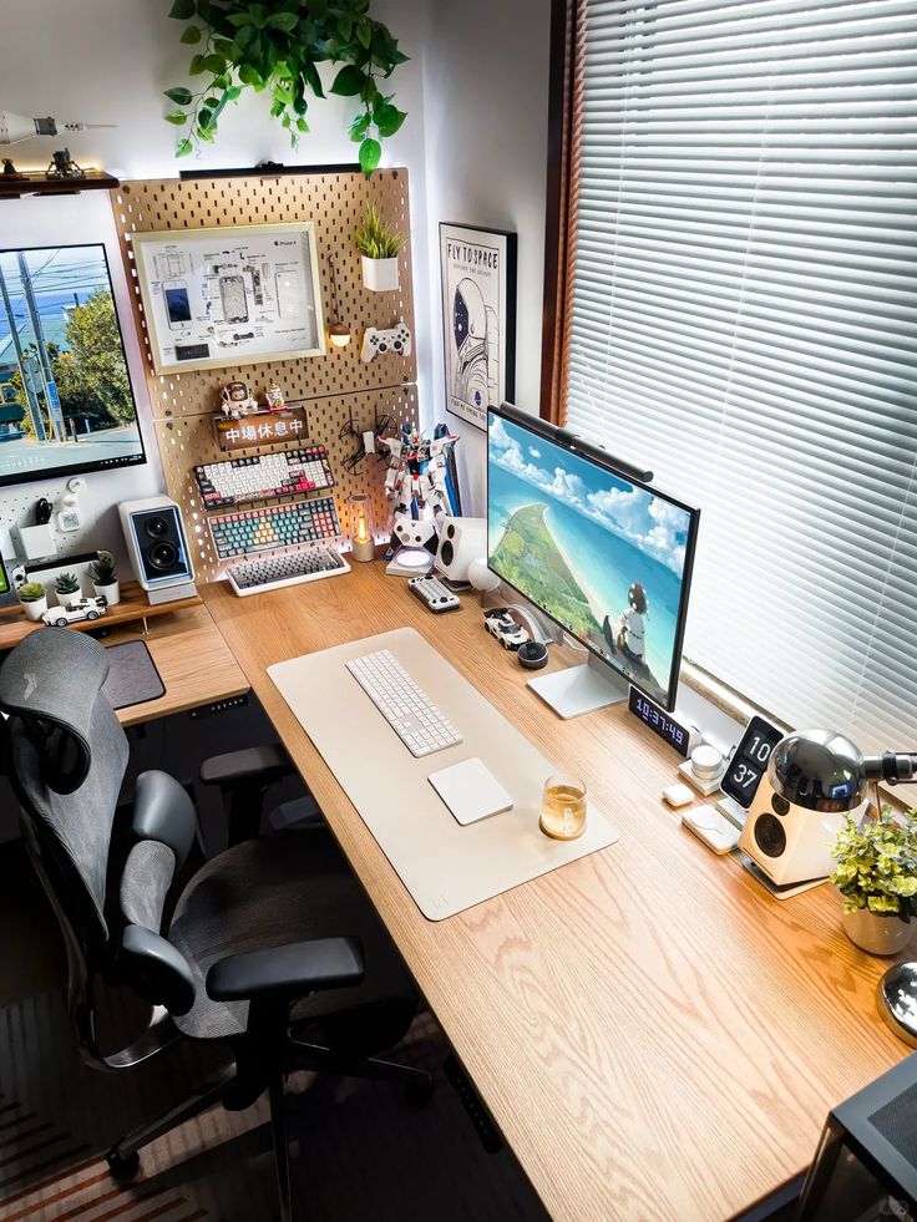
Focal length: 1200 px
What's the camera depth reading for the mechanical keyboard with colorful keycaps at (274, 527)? approx. 2.97 metres
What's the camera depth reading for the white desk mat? approx. 2.18 metres
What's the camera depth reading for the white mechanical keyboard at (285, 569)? approx. 2.93 metres
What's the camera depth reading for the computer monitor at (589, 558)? approx. 2.25 metres
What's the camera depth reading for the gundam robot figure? approx. 2.89 metres
